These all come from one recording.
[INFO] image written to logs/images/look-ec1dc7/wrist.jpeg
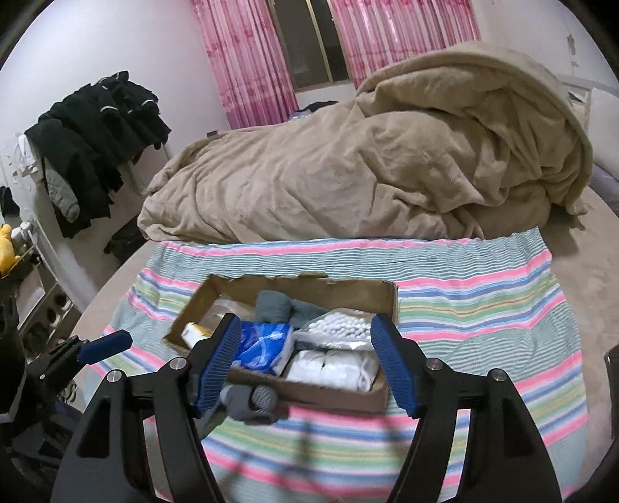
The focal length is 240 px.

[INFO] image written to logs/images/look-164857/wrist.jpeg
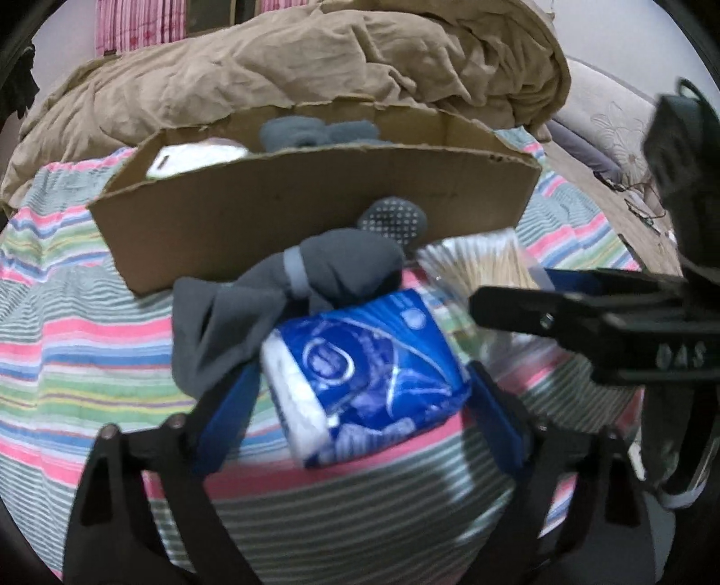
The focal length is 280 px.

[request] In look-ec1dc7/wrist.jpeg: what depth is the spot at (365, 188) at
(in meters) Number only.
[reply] 0.358
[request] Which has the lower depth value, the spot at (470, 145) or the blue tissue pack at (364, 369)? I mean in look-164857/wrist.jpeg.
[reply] blue tissue pack at (364, 369)
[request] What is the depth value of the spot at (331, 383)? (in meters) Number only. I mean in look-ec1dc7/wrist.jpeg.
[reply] 0.195
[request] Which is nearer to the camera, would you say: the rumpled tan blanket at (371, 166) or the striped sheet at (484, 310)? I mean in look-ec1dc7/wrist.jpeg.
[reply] striped sheet
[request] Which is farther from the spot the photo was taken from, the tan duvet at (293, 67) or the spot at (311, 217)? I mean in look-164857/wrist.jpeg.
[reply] tan duvet at (293, 67)
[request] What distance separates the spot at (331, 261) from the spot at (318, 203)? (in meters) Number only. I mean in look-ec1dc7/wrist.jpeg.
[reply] 0.103
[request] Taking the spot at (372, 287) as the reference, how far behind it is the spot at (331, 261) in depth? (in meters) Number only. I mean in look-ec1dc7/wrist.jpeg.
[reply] 0.127
